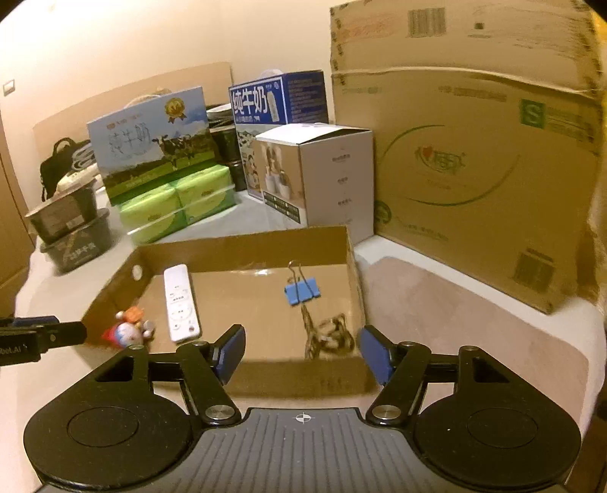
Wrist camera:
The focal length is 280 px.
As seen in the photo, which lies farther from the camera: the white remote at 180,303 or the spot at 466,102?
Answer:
the white remote at 180,303
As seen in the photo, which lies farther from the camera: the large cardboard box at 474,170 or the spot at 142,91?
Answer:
the spot at 142,91
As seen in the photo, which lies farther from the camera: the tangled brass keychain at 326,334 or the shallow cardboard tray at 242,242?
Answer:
the shallow cardboard tray
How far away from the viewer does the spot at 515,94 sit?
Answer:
~19.4 centimetres
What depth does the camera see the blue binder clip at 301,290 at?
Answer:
~35.5 centimetres
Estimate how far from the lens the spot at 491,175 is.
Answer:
~26.6 centimetres
